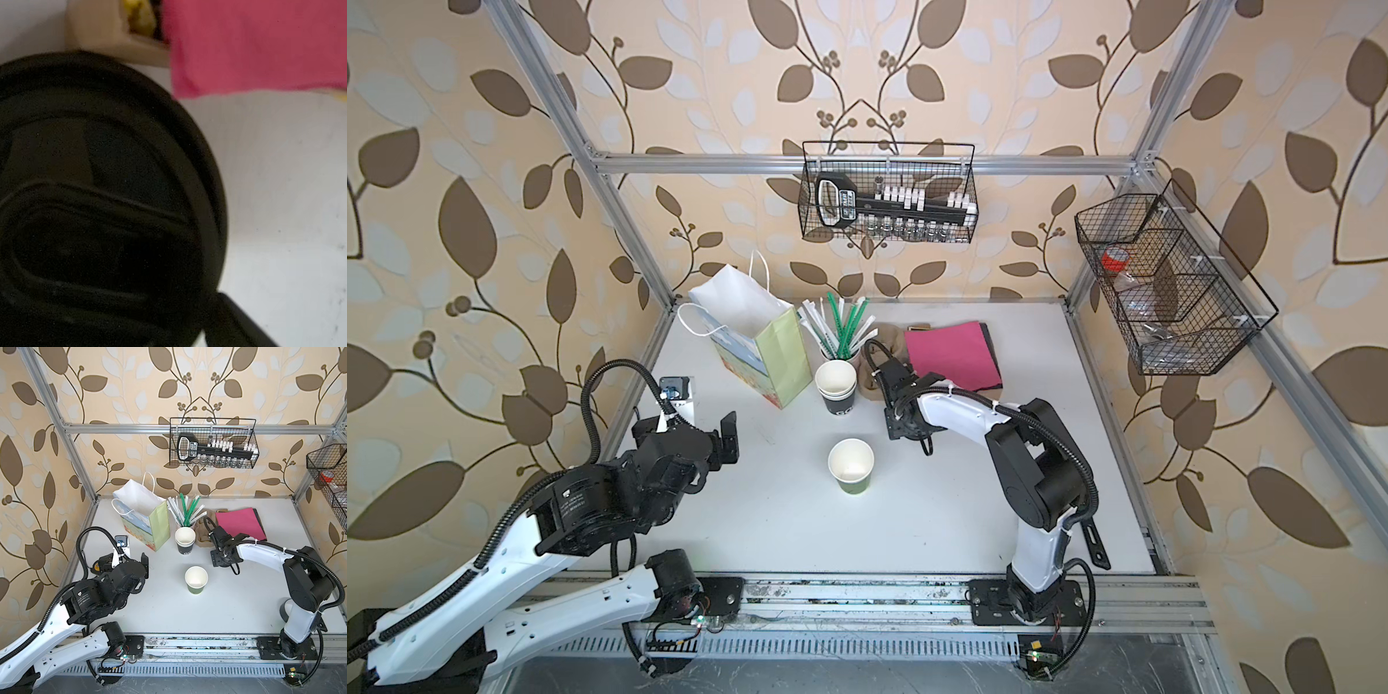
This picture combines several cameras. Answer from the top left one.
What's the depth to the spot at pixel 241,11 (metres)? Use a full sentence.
From where the picture was taken, the spot at pixel 241,11 is about 0.066m away.
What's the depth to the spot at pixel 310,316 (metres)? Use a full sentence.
From where the picture was taken, the spot at pixel 310,316 is about 0.179m away.
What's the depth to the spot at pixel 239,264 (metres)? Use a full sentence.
From where the picture was taken, the spot at pixel 239,264 is about 0.158m away.
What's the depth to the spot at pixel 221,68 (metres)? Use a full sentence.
From where the picture was taken, the spot at pixel 221,68 is about 0.064m away.
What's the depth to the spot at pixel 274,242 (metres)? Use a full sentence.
From where the picture was taken, the spot at pixel 274,242 is about 0.163m away.
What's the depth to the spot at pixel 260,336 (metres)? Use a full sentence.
From where the picture was taken, the spot at pixel 260,336 is about 0.096m away.
